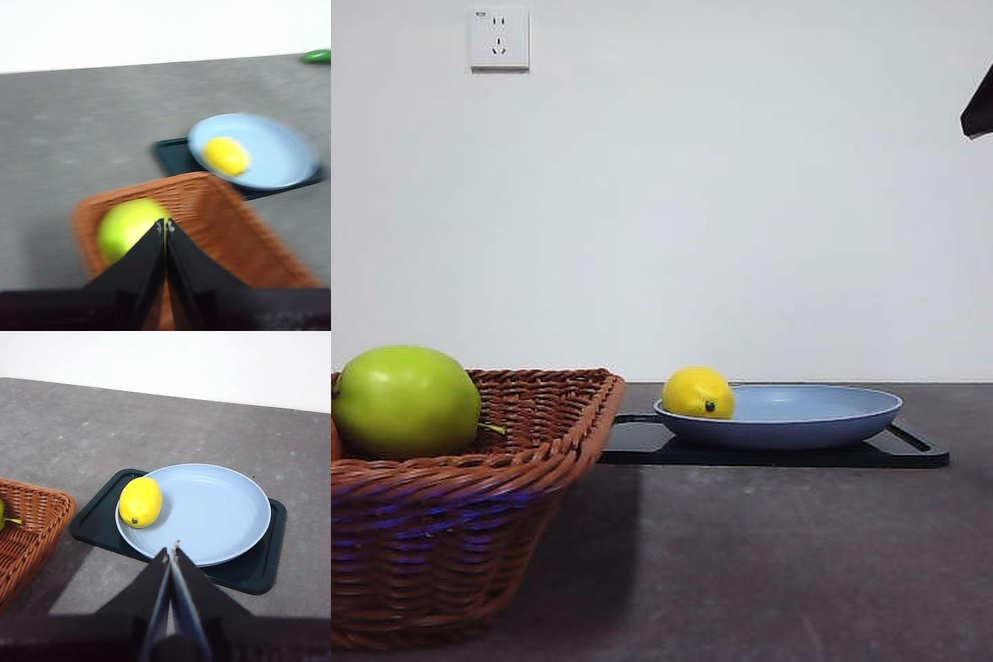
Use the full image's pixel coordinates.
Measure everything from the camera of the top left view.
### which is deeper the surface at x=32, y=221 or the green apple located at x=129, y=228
the surface at x=32, y=221

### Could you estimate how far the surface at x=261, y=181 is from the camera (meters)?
0.511 meters

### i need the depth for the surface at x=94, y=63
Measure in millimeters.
761 millimeters

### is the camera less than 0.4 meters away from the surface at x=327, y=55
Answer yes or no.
no

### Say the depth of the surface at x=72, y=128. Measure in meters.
0.573 meters

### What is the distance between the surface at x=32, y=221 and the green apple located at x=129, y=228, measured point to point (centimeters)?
16.5 centimeters

